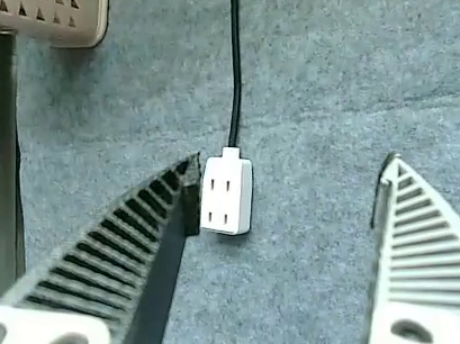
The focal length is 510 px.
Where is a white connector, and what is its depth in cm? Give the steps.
Position in the image: (227, 173)
Opposite edges: (225, 233), (228, 147)
Size in the image = sqrt((228 - 225)**2 + (233 - 147)**2) = 86 px
Real size ~ 5.5 cm
Distance = focal length * real size / size in the image = 510 * 5.5 / 86 = 32.6 cm
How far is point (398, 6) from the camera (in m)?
0.302
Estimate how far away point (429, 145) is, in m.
0.289
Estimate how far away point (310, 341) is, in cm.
31.6
